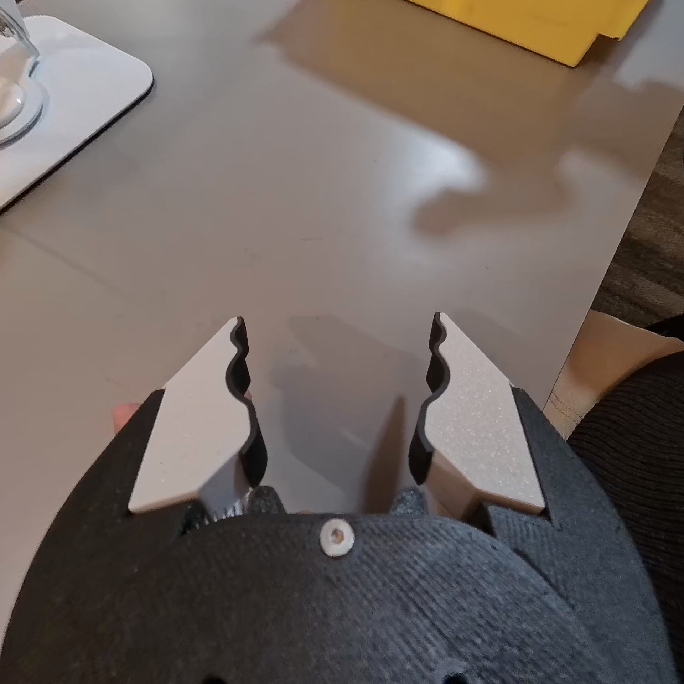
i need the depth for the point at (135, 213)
20.7 centimeters
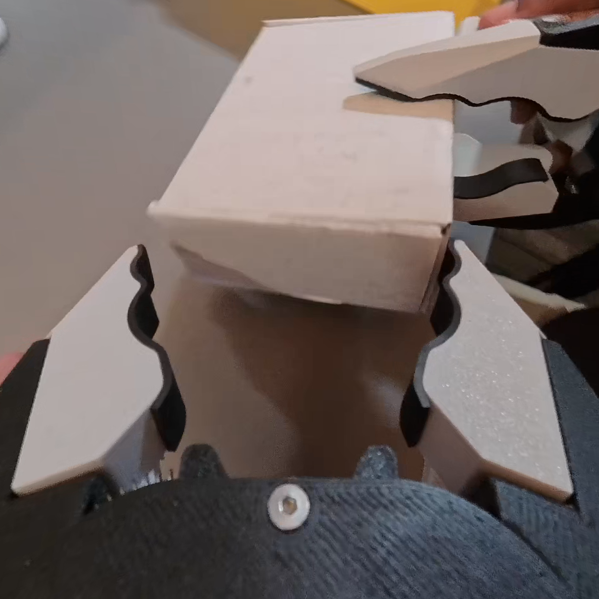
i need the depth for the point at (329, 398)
19.8 centimeters
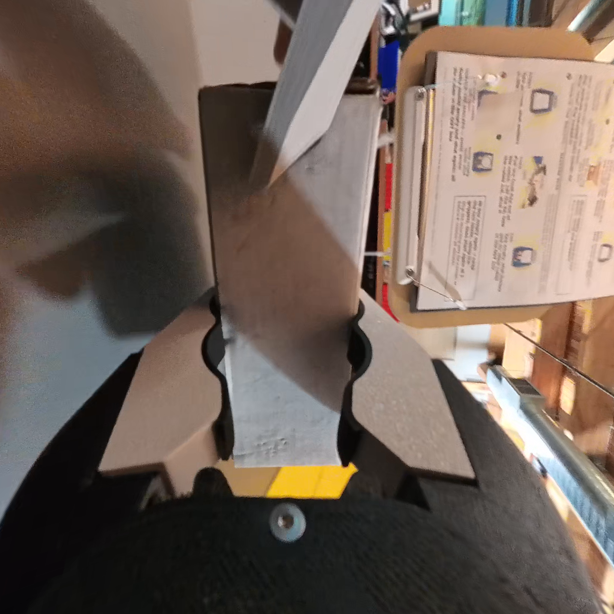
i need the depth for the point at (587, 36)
337.1 centimeters
